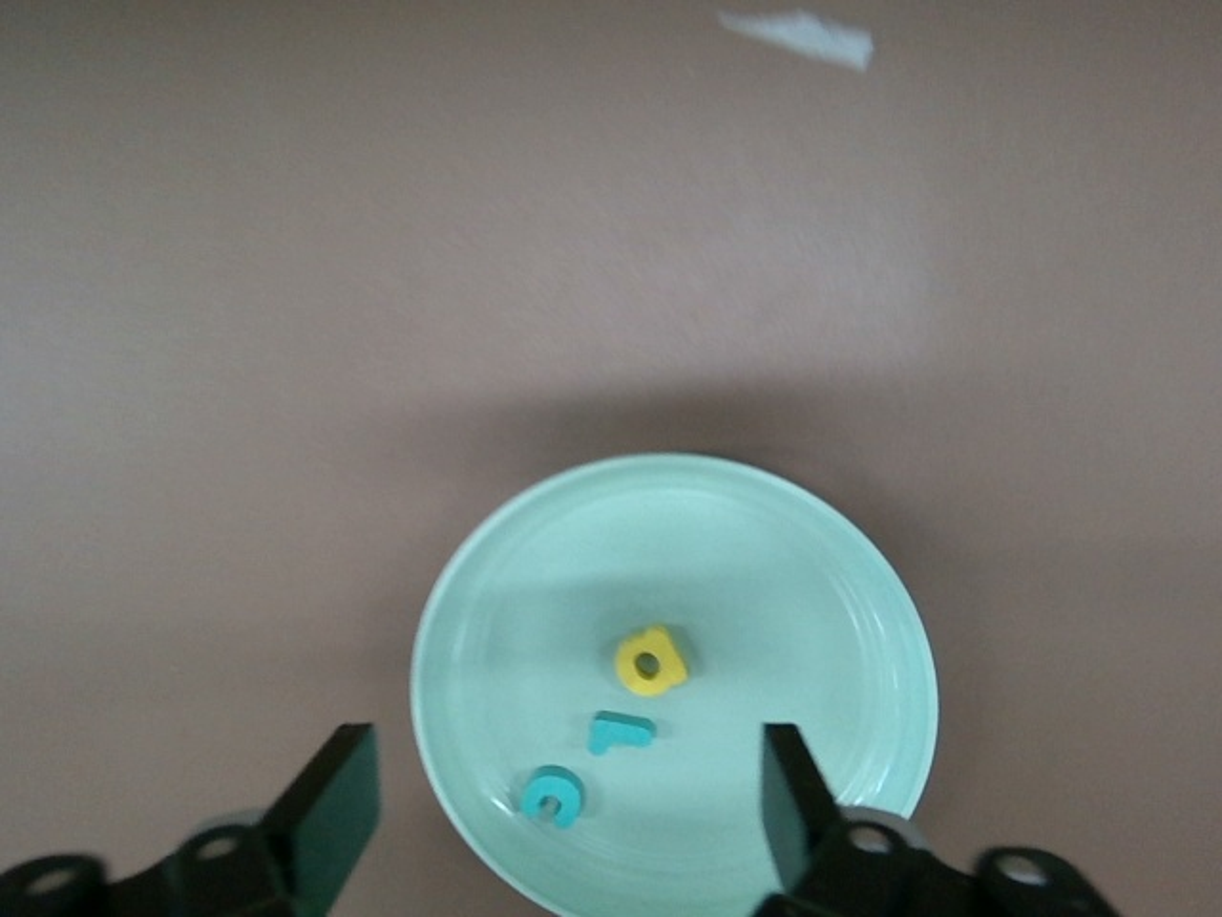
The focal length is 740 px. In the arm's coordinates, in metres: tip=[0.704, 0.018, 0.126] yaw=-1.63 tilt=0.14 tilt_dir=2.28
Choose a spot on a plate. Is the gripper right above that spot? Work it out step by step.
Plate: pixel (791, 621)
Going straight down, the gripper lands at: (623, 568)
Error right in the image ≈ 0.063 m
Error up in the image ≈ -0.020 m
Image right, in the arm's axes = (cos(yaw), sin(yaw)) = (cos(-1.63), sin(-1.63)) = (-0.059, -0.998)
Image up, in the arm's axes = (-sin(yaw), cos(yaw)) = (0.998, -0.059)
Move = error right × image right + error up × image up = 0.063 × (-0.059, -0.998) + (-0.020) × (0.998, -0.059) = (-0.024, -0.062) m
Target = tip + move = (0.704, 0.018) + (-0.024, -0.062) = (0.680, -0.044) m
Length of the move = √((-0.024)² + (-0.062)²) = 0.066 m
Lined up (within 0.02 m)? 0.066 ≥ 0.02, so no
